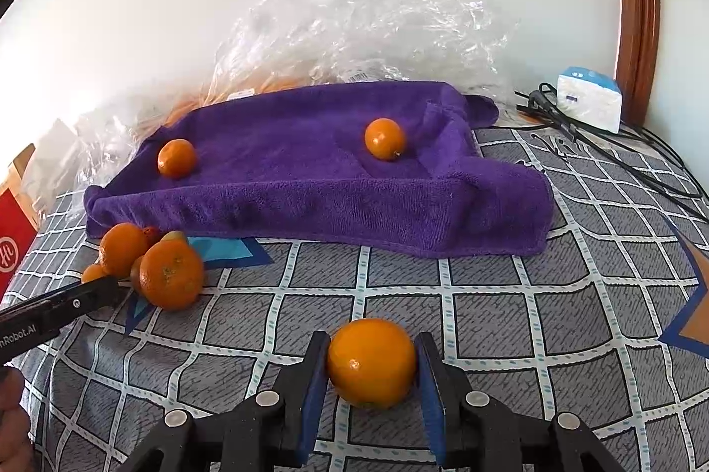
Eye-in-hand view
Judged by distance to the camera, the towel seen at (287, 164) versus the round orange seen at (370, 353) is farther.
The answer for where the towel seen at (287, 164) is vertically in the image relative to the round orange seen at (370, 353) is up.
